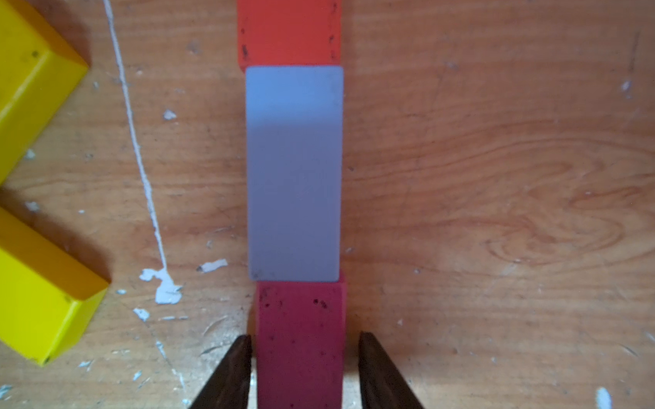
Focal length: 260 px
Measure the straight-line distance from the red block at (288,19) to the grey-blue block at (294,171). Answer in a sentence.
From the red block at (288,19) to the grey-blue block at (294,171) it is 4.0 cm.
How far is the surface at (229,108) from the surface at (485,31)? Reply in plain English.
Straight-line distance, the surface at (229,108) to the surface at (485,31): 8.9 cm.
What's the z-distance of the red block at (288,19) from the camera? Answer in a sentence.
In camera coordinates, the red block at (288,19) has a depth of 7.3 cm.
